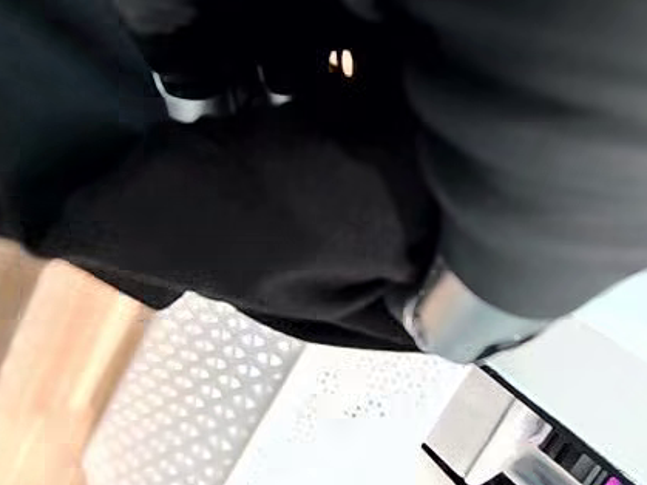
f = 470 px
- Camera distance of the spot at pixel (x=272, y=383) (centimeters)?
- 27.7 cm
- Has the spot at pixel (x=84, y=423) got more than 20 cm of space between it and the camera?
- Yes
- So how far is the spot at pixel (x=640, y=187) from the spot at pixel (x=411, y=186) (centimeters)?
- 4.0 cm
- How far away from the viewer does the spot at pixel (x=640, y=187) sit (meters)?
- 0.059 m
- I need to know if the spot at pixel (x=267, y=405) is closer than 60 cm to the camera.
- Yes
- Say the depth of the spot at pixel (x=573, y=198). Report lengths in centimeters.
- 6.2 cm
